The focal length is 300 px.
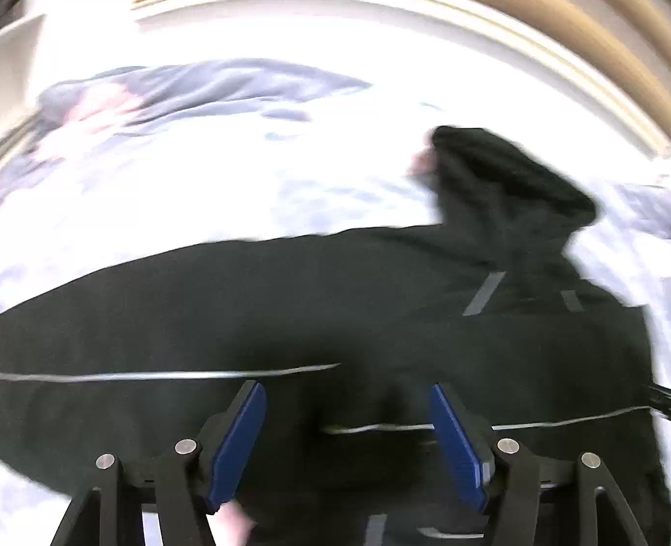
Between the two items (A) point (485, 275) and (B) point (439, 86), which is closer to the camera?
(A) point (485, 275)

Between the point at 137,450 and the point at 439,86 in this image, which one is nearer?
the point at 137,450

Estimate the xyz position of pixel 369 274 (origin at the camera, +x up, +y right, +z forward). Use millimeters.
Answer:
(-1, 30, 265)

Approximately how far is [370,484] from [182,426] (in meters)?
0.133

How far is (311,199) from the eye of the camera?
353 mm

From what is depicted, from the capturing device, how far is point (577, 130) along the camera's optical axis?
502mm

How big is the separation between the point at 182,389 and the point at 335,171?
0.319 metres

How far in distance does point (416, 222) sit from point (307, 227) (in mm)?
132

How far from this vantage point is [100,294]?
0.220 m

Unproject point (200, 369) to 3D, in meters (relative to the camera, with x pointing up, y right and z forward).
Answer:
(-0.066, -0.097, 0.193)

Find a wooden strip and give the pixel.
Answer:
(600,31)

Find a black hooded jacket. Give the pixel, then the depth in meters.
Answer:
(307, 304), 0.239 meters

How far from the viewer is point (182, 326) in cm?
21.2

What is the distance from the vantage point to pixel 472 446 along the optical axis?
0.072 meters

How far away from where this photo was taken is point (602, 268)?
1.180 feet

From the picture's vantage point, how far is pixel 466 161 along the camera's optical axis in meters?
0.372

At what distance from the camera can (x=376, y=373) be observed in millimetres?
215

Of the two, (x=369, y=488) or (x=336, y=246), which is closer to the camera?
(x=369, y=488)

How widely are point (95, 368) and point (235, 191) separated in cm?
25.0
